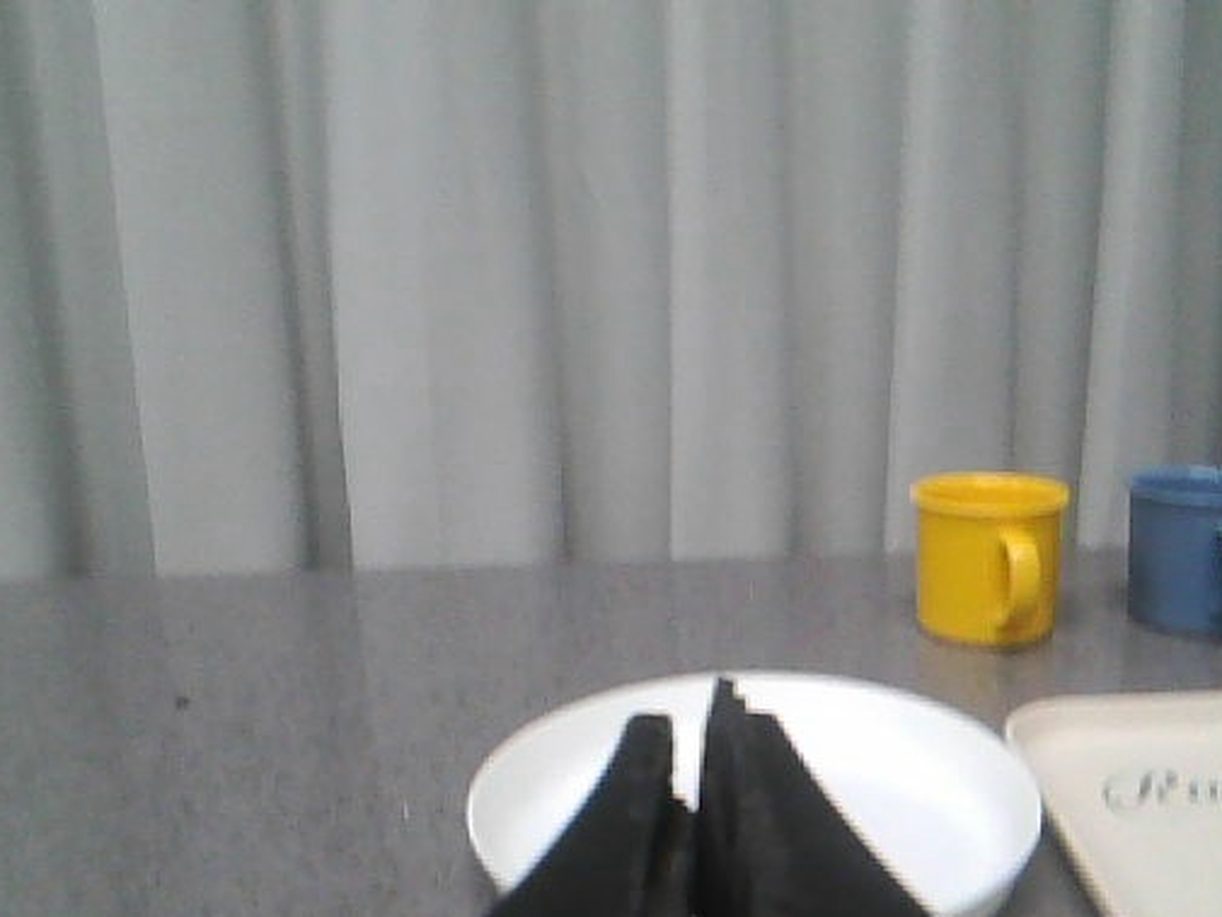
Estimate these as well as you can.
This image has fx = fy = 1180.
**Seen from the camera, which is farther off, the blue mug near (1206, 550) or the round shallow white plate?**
blue mug

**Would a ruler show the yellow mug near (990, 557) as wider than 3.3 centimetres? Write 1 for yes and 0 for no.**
1

